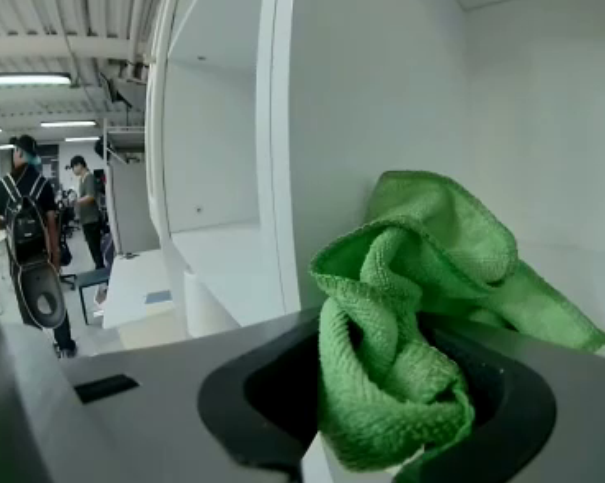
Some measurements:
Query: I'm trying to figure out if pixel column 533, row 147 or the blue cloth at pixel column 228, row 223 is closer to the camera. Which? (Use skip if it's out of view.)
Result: skip
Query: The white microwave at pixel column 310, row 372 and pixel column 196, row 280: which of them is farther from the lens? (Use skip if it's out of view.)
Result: skip
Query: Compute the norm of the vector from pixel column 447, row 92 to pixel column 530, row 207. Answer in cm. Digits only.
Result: 15.3
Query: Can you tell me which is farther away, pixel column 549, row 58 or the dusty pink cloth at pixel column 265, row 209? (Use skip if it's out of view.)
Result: skip
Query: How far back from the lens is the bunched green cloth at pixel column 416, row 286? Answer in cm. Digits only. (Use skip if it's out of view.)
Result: 9.4
